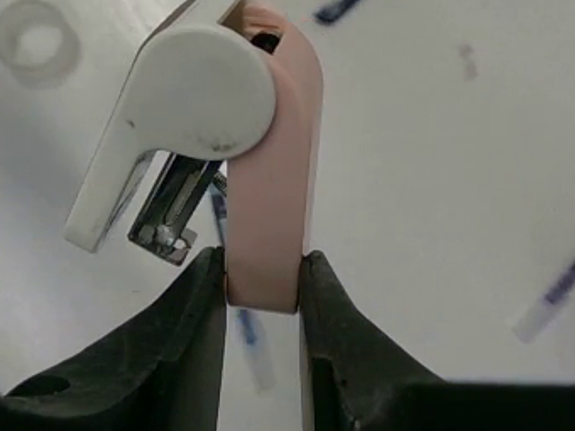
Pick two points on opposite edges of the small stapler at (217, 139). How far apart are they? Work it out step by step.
True size ~ 3.8 cm
Edge pixels: (117, 102), (313, 175)
Size in the image = sqrt((313 - 117)**2 + (175 - 102)**2) = 209 px
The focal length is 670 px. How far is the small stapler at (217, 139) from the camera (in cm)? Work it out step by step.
Depth = focal length * true size / size in the image = 670 * 3.8 / 209 = 12.2 cm
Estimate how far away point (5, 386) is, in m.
0.43
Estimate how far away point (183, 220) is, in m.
0.14
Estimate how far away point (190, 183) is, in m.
0.14
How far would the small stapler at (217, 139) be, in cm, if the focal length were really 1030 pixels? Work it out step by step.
Depth = focal length * true size / size in the image = 1030 * 3.8 / 209 = 18.7 cm
